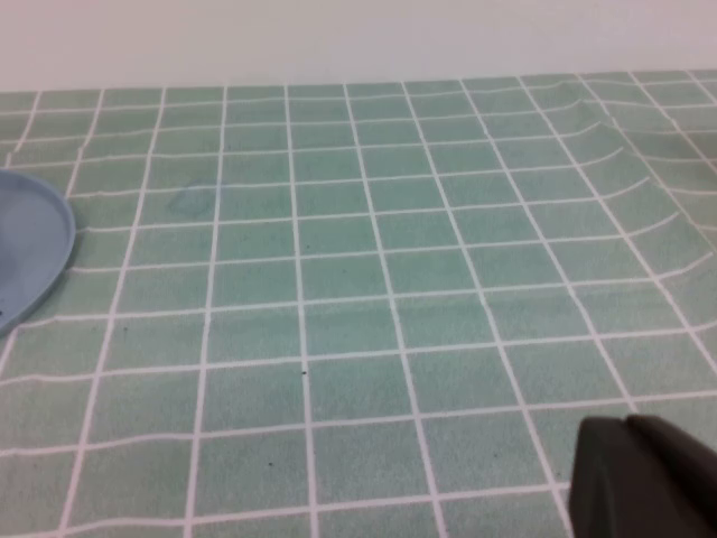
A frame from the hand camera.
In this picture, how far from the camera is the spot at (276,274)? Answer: 14.8 in.
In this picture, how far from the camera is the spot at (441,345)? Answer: 13.4 in.
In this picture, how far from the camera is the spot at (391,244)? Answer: 15.6 in.
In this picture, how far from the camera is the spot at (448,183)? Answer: 17.3 in.
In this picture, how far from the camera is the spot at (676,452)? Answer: 3.9 in.
